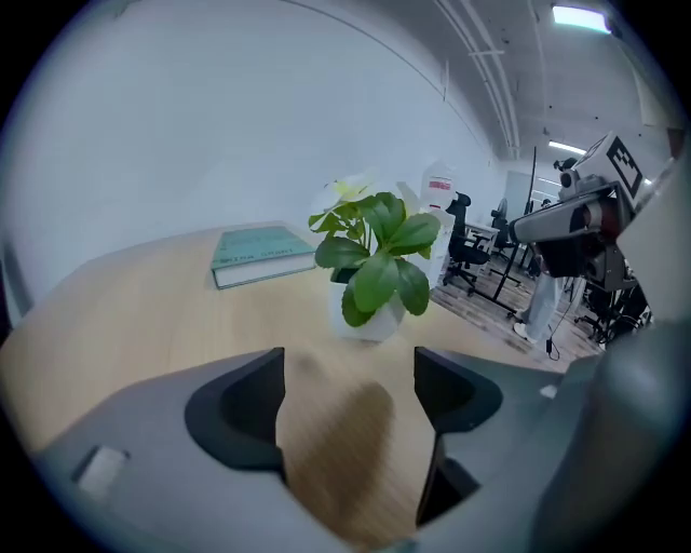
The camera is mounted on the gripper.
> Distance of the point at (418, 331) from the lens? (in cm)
Approximately 17.2 centimetres
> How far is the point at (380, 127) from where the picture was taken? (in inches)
Approximately 32.8 inches
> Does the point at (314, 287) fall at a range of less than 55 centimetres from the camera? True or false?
True
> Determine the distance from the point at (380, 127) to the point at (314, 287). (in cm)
Approximately 116.9 centimetres
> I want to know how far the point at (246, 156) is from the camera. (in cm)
Approximately 54.6 centimetres
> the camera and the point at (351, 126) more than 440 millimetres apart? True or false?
True
